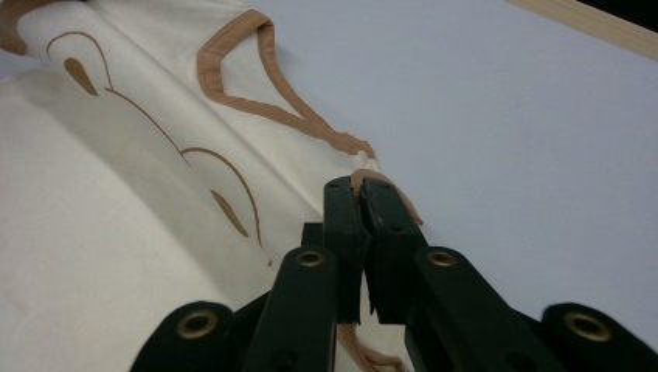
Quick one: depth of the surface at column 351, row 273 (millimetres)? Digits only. 79
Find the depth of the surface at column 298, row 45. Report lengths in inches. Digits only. 10.3
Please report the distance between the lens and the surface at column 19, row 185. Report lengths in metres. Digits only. 0.189
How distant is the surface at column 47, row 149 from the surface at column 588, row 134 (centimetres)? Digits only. 34.6
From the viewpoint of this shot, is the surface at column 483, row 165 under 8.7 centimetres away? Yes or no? no
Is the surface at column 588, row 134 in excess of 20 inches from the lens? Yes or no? no
